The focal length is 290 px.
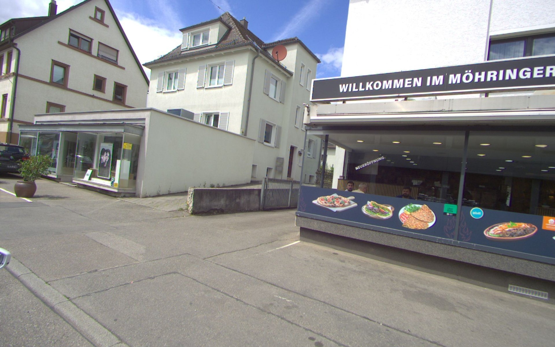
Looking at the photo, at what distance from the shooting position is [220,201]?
9453mm

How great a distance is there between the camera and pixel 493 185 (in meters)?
13.1

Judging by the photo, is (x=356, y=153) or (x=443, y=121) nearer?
(x=443, y=121)

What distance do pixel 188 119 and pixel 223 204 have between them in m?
5.13

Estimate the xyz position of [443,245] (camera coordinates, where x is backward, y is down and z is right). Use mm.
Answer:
(-5108, 1111, 2948)

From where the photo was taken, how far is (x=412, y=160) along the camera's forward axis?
11831mm

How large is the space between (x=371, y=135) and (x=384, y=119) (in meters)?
0.57

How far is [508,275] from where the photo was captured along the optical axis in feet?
15.4

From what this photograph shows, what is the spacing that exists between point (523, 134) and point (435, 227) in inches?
77.7

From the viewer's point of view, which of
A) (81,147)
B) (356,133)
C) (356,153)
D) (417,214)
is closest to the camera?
(417,214)

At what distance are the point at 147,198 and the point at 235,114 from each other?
7.38 m

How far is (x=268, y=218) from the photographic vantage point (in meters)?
9.89

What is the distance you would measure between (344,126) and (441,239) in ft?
9.31

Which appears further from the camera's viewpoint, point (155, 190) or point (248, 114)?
point (248, 114)

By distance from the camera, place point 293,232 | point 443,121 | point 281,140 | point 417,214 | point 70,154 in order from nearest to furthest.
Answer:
point 443,121, point 417,214, point 293,232, point 70,154, point 281,140

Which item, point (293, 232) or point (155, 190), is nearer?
point (293, 232)

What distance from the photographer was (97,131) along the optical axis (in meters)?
10.6

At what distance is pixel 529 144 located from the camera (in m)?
5.58

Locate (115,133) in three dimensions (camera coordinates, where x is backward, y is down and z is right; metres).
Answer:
(-10.22, -1.63, -5.84)

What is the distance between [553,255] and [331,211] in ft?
11.9

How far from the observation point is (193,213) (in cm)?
859

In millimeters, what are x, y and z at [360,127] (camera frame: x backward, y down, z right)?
(-5973, -1094, 1712)

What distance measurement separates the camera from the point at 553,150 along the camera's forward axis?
5.88 meters
